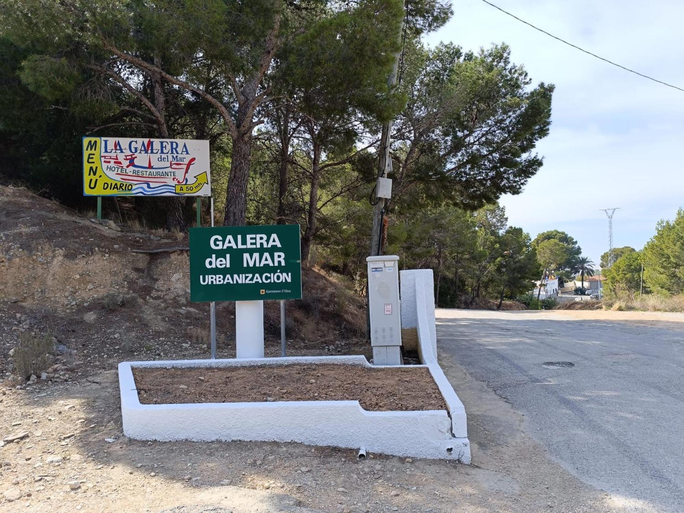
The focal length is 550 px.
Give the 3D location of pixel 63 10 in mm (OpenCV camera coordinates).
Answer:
(-5336, -4726, 10586)

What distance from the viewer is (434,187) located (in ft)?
52.7

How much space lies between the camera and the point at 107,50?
11039mm

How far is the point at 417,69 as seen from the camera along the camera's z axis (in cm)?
1575

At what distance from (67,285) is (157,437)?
23.4ft

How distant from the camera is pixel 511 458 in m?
5.23

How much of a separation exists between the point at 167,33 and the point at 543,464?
960cm

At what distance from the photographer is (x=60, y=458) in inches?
194

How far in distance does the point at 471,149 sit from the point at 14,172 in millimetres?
13609

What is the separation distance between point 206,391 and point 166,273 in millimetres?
6674

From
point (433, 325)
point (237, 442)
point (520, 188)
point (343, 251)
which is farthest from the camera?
point (343, 251)

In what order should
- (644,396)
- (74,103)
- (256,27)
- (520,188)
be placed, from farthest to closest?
(520,188) > (74,103) > (256,27) > (644,396)

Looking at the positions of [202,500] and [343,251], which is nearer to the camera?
[202,500]

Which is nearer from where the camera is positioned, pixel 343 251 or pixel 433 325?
pixel 433 325

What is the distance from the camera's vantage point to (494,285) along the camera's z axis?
56.6m

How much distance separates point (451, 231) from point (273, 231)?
2888cm

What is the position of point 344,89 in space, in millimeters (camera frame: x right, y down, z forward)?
(52, -3353, 11102)

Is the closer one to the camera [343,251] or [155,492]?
[155,492]

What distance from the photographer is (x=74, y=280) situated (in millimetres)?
11328

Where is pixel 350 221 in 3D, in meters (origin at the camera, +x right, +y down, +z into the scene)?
(0.28, -1.25, 19.53)

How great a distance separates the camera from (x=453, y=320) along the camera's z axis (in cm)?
1948

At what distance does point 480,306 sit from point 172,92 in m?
44.6

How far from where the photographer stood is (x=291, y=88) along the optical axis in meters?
11.3
